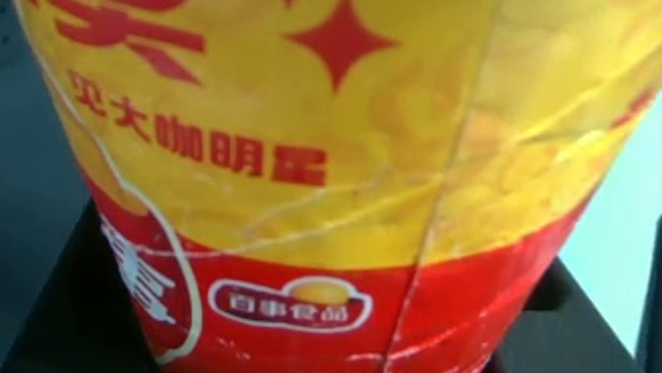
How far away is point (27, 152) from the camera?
1.224 ft

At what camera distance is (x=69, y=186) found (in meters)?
0.368

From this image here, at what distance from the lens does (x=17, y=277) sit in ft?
1.055

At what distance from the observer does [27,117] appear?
1.280ft
